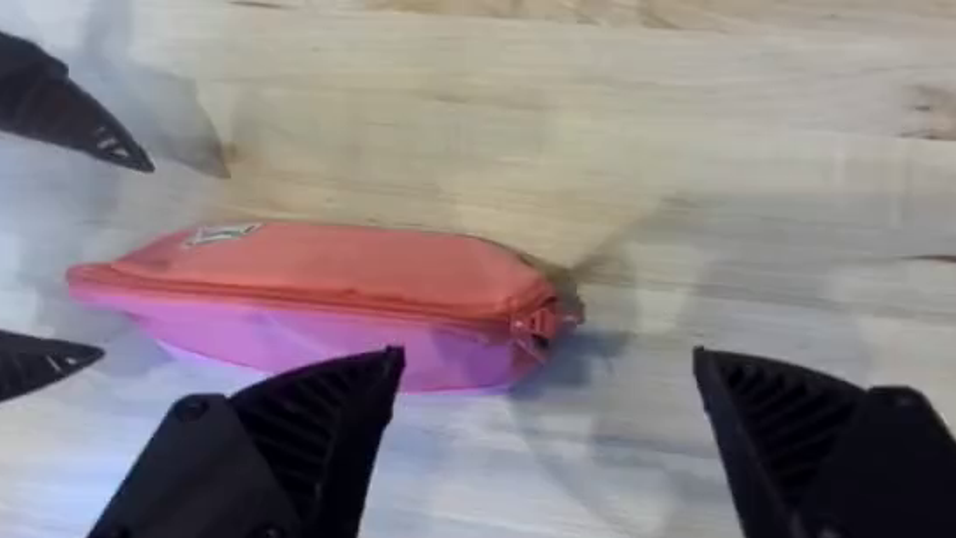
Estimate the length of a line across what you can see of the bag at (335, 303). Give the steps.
True size ~ 25.7 cm
Opposite edges: (68, 278), (573, 326)
Apparent size = sqrt((573 - 68)**2 + (326 - 278)**2) = 507 px
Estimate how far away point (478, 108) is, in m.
0.353
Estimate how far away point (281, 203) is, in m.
0.373
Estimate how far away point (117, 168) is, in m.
0.385
